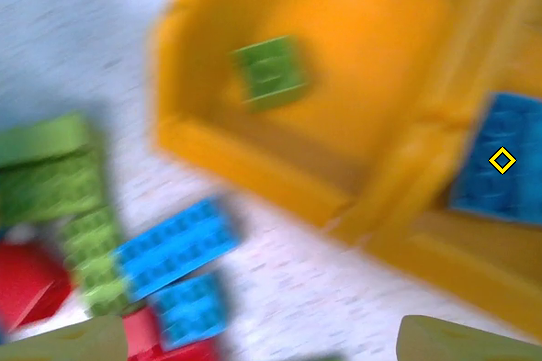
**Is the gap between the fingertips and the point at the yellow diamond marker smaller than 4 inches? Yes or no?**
no

